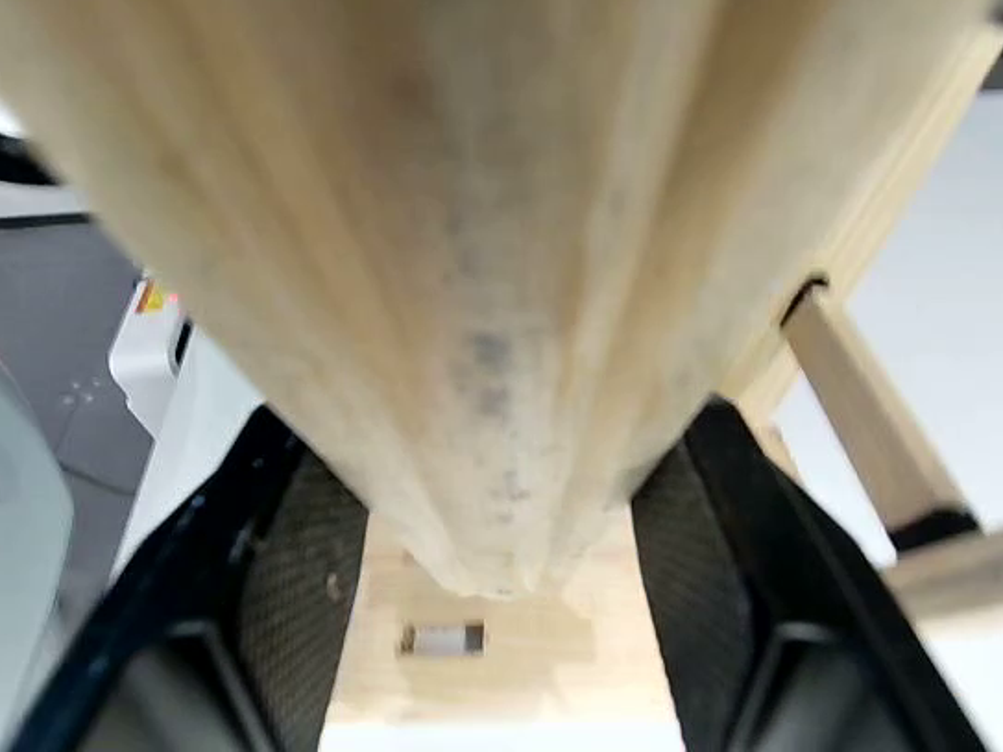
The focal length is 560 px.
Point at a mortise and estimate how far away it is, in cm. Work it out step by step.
Pixel: (418, 640)
Edge pixels: (399, 641), (482, 638)
Span in pixels = sqrt((482 - 399)^2 + (641 - 638)^2) = 83 px
True span ≈ 3.5 cm
Distance from the camera = focal length * true span / span in pixels = 560 * 3.5 / 83 = 23.6 cm
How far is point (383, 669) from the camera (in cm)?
23.1
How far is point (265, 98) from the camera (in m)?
0.04
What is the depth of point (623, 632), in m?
0.24
